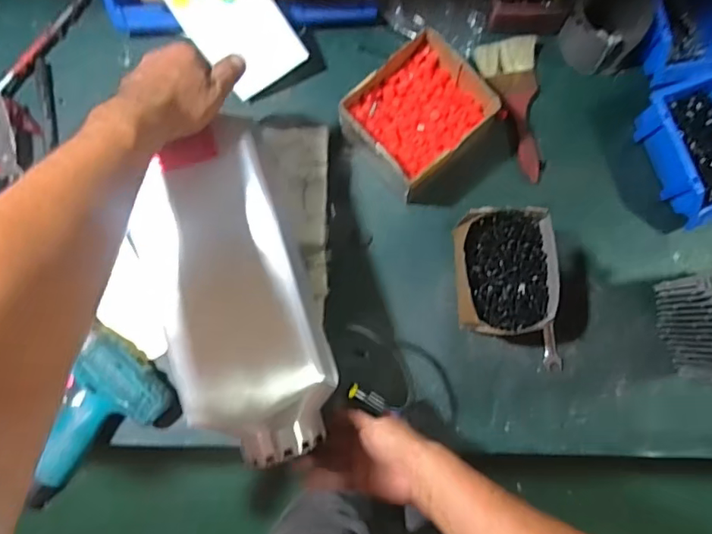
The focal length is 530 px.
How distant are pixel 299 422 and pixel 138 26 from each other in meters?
0.549

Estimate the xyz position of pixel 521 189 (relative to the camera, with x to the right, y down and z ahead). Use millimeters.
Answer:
(229, -107, 711)

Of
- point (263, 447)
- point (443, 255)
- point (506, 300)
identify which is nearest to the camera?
point (263, 447)

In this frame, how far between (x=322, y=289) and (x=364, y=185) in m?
0.162

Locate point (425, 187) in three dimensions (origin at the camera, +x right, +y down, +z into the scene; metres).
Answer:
(0.093, -0.104, 0.689)

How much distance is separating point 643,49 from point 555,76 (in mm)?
118

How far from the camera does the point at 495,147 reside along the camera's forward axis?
707 mm

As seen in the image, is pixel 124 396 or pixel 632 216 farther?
pixel 632 216

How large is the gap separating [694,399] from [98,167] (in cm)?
72.1

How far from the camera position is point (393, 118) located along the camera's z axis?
2.159 feet

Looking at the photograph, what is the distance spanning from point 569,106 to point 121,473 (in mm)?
1366

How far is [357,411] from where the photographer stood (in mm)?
548

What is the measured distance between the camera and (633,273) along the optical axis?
68.5 centimetres

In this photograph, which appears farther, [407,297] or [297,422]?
[407,297]

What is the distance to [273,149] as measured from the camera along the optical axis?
0.652 meters

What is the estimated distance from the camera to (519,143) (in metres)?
0.704

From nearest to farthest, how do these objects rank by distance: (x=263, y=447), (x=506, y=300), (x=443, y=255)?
(x=263, y=447) < (x=506, y=300) < (x=443, y=255)

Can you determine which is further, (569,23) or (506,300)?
(569,23)

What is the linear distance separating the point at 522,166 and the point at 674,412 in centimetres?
38.7

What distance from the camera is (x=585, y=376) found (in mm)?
676

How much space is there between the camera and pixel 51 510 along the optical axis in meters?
1.355

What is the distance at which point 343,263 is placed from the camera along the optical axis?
2.297 ft

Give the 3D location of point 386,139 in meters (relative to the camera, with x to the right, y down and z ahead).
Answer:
(0.038, -0.156, 0.648)
